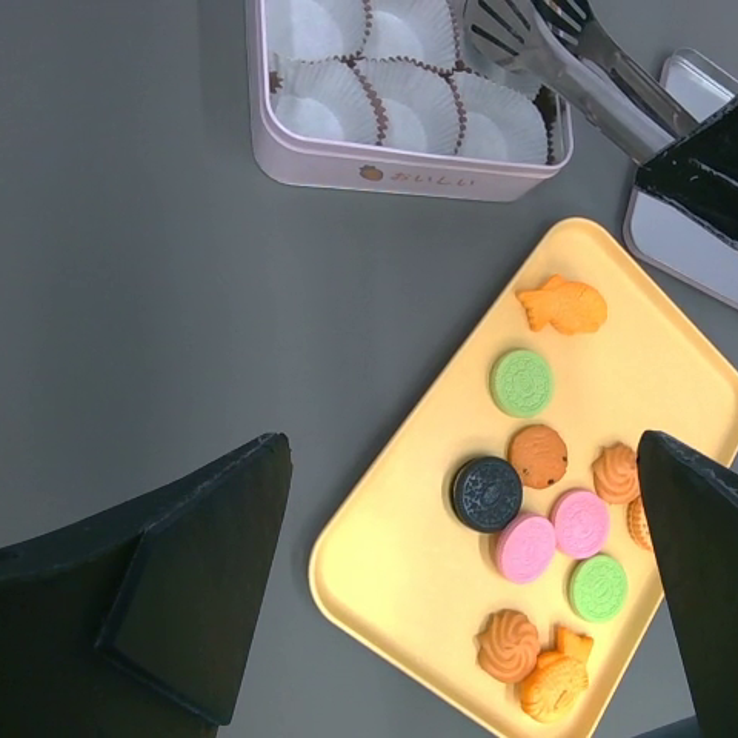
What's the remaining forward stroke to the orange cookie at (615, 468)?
About 13.1 centimeters.
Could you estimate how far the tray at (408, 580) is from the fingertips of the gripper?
I'd put it at 22.8 centimeters.
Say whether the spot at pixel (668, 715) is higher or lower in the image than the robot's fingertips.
In the image, the spot at pixel (668, 715) appears lower than the robot's fingertips.
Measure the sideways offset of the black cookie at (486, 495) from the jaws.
I'd say 1.5 centimeters right.
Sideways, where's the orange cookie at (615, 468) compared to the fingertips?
10.4 centimeters right, approximately.
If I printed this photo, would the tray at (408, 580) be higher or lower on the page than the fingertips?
The tray at (408, 580) is lower in the photo.
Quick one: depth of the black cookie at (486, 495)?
Roughly 36.1 centimeters.
